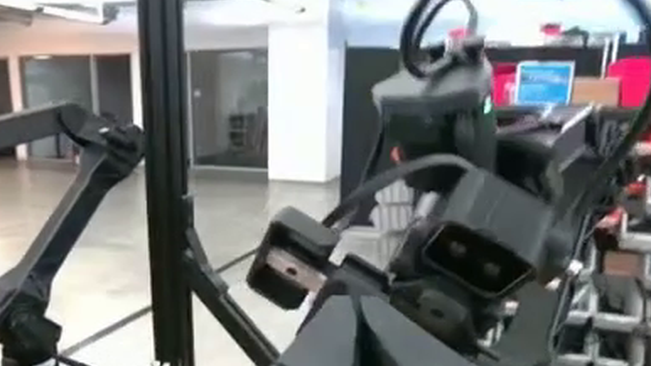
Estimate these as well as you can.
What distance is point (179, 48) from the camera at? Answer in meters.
0.546m
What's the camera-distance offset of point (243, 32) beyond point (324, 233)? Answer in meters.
5.133m
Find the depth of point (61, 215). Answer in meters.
0.710m
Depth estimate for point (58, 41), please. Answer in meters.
5.135m
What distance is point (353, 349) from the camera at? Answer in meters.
0.079m
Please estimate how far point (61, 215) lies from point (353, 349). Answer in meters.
0.727m
